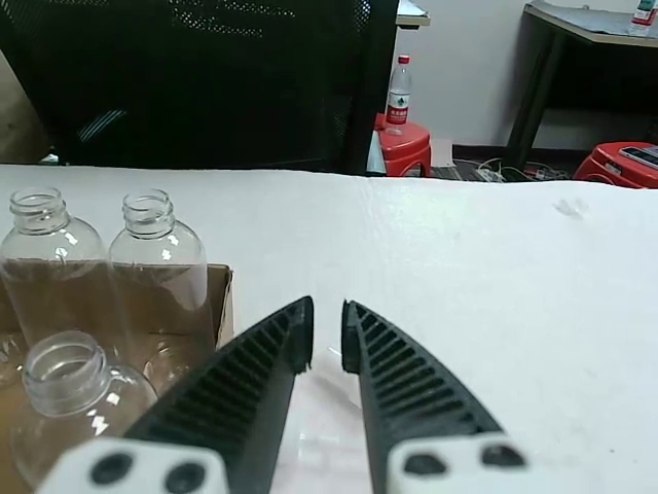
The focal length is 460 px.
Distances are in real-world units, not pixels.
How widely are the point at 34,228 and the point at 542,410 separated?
273 millimetres

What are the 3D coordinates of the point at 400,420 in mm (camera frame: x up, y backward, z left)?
(-32, -85, -12)

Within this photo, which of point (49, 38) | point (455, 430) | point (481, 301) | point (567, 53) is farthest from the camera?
point (567, 53)

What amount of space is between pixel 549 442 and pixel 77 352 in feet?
0.783

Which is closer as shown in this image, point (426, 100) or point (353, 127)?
point (353, 127)

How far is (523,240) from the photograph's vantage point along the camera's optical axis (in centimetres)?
42.3

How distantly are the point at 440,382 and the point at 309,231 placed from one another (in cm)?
30.8

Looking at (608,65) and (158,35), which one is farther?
(608,65)

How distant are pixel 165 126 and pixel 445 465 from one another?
63.2 cm

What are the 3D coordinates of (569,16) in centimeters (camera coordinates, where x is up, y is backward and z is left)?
(86.2, -173.8, -87.0)

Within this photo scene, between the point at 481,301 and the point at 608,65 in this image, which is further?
the point at 608,65

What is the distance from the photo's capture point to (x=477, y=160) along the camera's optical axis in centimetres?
234.9

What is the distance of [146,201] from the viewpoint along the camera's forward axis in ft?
0.640

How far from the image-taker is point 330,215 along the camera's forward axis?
1.381 feet

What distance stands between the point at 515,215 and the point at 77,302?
38.8cm

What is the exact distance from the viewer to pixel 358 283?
349mm

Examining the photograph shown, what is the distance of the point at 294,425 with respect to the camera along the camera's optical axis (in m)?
0.247

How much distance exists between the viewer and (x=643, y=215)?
48.4 centimetres

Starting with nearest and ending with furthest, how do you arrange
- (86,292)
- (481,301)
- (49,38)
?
(86,292)
(481,301)
(49,38)

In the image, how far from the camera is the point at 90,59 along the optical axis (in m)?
0.545

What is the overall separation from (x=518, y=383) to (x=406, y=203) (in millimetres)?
213

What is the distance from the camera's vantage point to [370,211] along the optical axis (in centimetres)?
43.3

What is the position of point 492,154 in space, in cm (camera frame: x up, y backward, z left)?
(46.8, -234.8, -79.2)
